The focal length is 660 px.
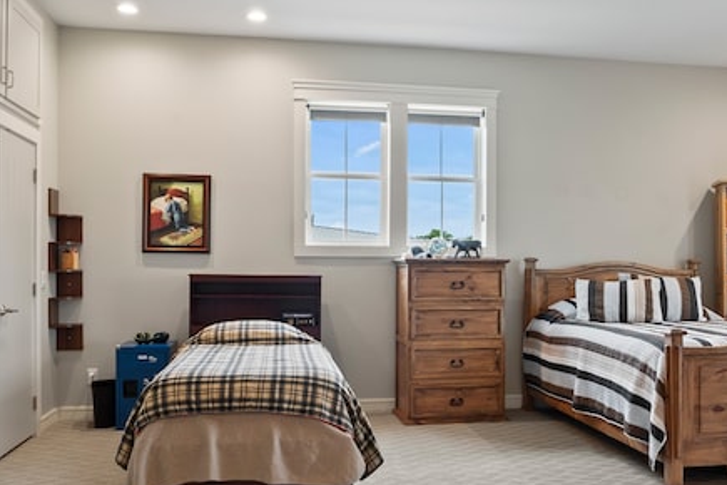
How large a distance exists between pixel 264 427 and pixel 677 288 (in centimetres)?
359

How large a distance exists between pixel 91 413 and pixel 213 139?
90.3 inches

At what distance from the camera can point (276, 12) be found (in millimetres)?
4769

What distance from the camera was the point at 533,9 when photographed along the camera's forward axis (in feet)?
15.2

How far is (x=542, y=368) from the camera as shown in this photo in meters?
4.98

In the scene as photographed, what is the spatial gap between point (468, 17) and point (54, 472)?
3.98 meters

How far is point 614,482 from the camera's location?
3.45m

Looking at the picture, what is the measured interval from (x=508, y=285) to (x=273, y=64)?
103 inches

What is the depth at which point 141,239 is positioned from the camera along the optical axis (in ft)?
16.8

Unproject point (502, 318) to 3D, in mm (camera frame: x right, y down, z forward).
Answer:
(1051, 577, 4927)

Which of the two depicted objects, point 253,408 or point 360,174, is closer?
point 253,408

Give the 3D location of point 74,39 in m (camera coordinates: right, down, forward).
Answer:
(-2.18, -1.53, 5.14)

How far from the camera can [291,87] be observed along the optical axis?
5.32 m

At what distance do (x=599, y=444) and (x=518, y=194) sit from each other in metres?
2.15

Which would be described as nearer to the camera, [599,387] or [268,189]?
[599,387]

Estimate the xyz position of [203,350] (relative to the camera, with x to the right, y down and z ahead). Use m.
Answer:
(-0.96, 0.65, 3.98)

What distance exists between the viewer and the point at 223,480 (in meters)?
2.94

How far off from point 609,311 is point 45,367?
13.6 ft

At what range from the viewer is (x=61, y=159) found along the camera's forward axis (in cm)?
508

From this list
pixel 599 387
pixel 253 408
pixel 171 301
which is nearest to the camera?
pixel 253 408

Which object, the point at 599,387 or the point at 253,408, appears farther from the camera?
the point at 599,387

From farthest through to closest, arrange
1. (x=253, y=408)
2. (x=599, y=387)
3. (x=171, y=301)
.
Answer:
(x=171, y=301) > (x=599, y=387) > (x=253, y=408)

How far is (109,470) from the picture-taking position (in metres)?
3.69
